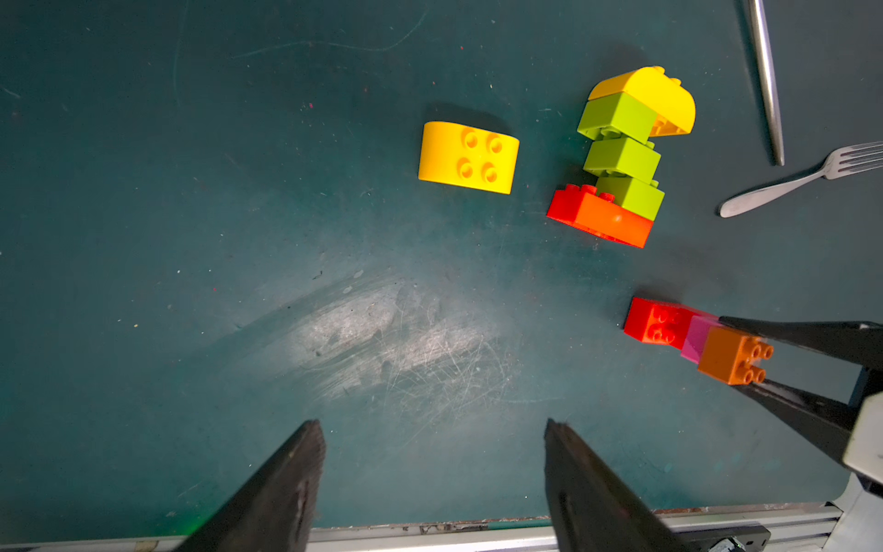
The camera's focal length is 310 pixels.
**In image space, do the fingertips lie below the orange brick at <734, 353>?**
yes

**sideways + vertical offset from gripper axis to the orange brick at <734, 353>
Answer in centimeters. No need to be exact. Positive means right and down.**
[20, 6]

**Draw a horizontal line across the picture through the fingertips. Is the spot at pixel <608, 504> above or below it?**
below

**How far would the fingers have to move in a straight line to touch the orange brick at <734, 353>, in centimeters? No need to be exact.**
23

